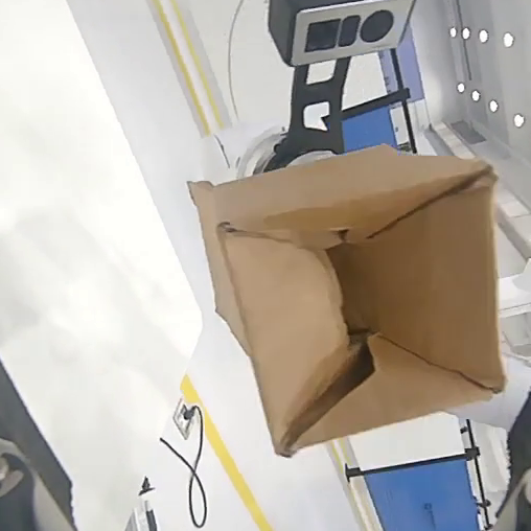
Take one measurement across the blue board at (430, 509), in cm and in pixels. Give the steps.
Actual size ≈ 69.8 cm
Edges: (380, 517), (475, 502)
Apparent size = √((475 - 380)² + (517 - 502)²) = 96 px
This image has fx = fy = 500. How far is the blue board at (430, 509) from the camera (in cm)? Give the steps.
Distance = focal length × actual size / apparent size = 500 × 69.8 / 96 = 363.5 cm
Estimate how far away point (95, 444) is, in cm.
49.7
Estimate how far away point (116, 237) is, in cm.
61.2
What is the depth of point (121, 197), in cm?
64.3
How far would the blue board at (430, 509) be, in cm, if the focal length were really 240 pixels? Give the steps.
Distance = focal length × actual size / apparent size = 240 × 69.8 / 96 = 174.5 cm
